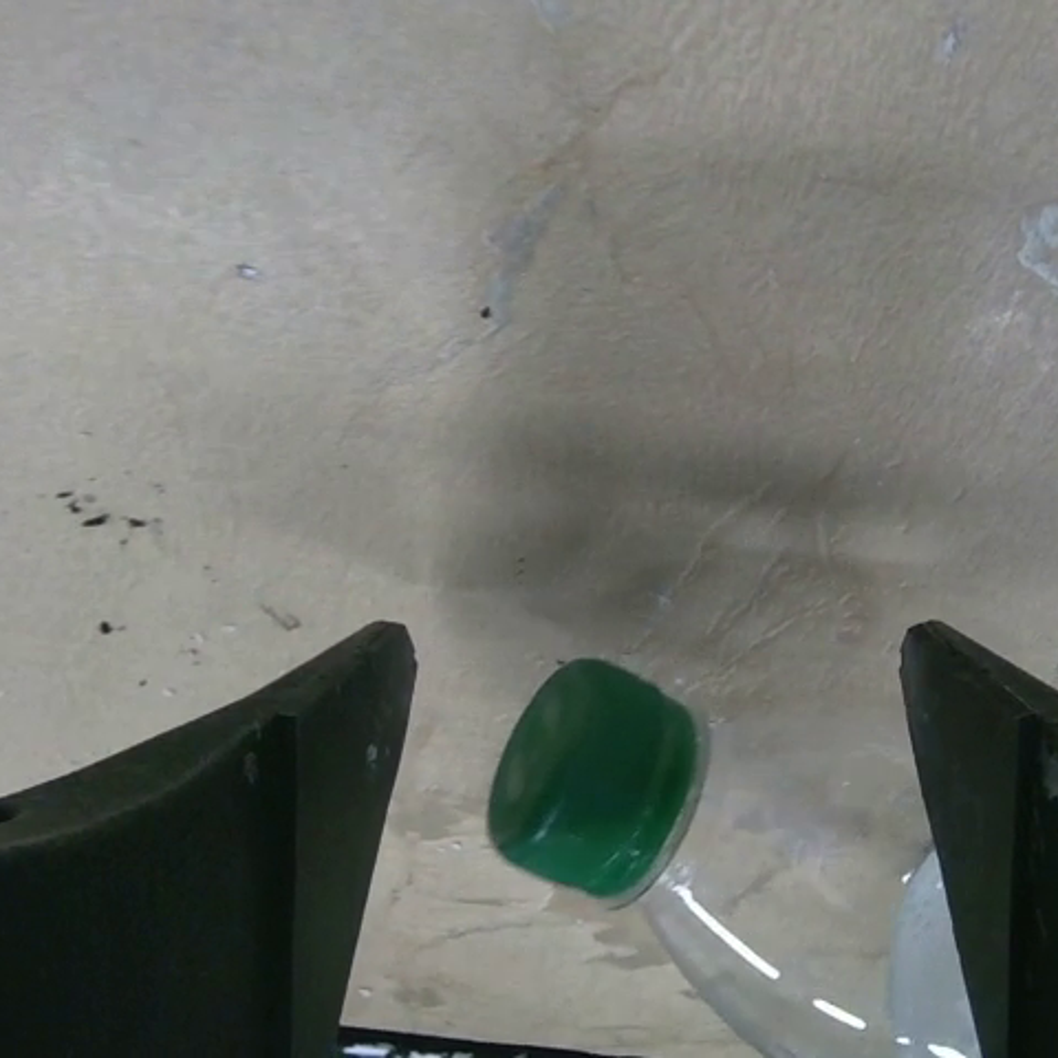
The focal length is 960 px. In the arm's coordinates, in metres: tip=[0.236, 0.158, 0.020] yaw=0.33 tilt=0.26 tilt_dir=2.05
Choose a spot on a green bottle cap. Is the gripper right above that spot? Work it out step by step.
Green bottle cap: at (605, 748)
Where the gripper would land: (656, 643)
Error right in the picture ≈ -0.007 m
Error up in the picture ≈ -0.001 m
Picture right, in the arm's axes = (cos(yaw), sin(yaw)) = (cos(0.33), sin(0.33)) = (0.946, 0.324)
Picture up, in the arm's axes = (-sin(yaw), cos(yaw)) = (-0.324, 0.946)
Move = error right × picture right + error up × picture up = -0.007 × (0.946, 0.324) + (-0.001) × (-0.324, 0.946) = (-0.006, -0.003) m
New position = tip + move = (0.236, 0.158) + (-0.006, -0.003) = (0.230, 0.155) m
Distance to move = √((-0.006)² + (-0.003)²) = 0.007 m
Lined up (within 0.02 m)? 0.007 < 0.02, so yes
